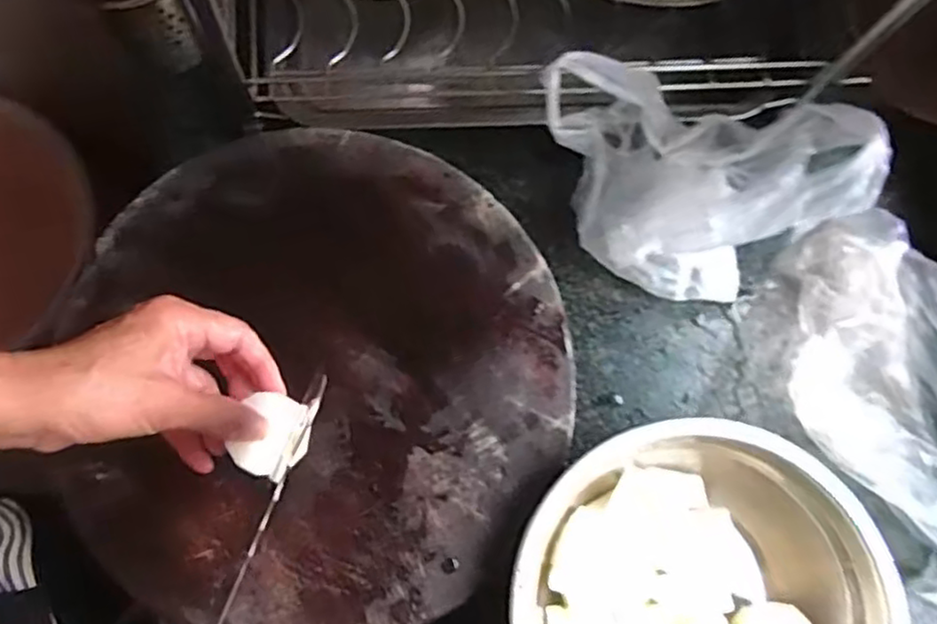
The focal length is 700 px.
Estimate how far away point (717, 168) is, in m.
0.379
